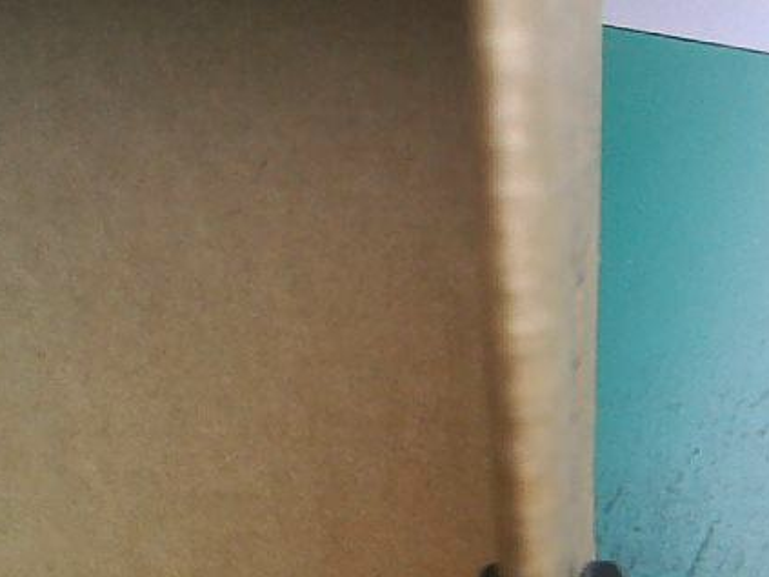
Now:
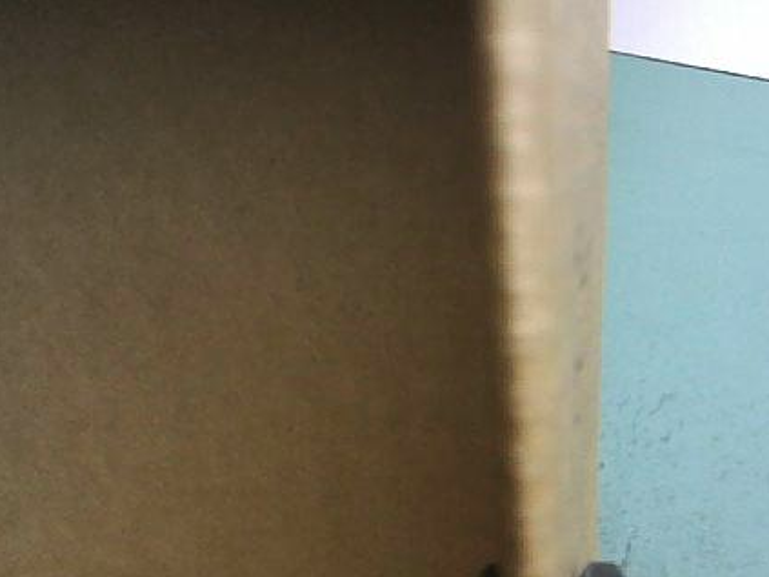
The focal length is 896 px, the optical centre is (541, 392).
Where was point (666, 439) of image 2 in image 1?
[762, 432]
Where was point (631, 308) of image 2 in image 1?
[746, 304]
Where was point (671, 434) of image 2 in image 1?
[768, 428]
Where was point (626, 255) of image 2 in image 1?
[749, 252]
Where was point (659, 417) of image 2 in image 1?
[757, 411]
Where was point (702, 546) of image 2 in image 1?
out of view
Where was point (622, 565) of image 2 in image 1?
[701, 546]
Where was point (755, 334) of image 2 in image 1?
out of view
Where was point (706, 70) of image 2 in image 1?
out of view
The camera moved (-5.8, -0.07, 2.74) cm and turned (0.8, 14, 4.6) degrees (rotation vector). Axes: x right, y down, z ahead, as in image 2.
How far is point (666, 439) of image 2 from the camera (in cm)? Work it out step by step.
Match in image 1: (762, 432)
Lens distortion: small
With the camera's turn undone = (762, 432) rotated by (-0.8, -14, -4.6) degrees = (542, 435)
Disparity in x = 542 - 666 = -124 px
Pixels from centre = 542 - 541 = 1 px
Depth = (focal length · move right - pixels from centre · move ahead) / disparity = (896 · (-5.8) - 1 · 2.74) / (-124) = (-5196.8 - 2.74) / (-124) = -5199.54 / (-124) = 41.9 cm
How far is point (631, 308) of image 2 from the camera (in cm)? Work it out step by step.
Match in image 1: (746, 304)
Lens distortion: small
With the camera's turn undone = (746, 304) rotated by (-0.8, -14, -4.6) degrees = (517, 312)
Disparity in x = 517 - 631 = -114 px
Pixels from centre = 517 - 541 = -24 px
Depth = (focal length · move right - pixels from centre · move ahead) / disparity = (896 · (-5.8) - (-24) · 2.74) / (-114) = (-5196.8 - (-65.76)) / (-114) = -5131.04 / (-114) = 45.0 cm
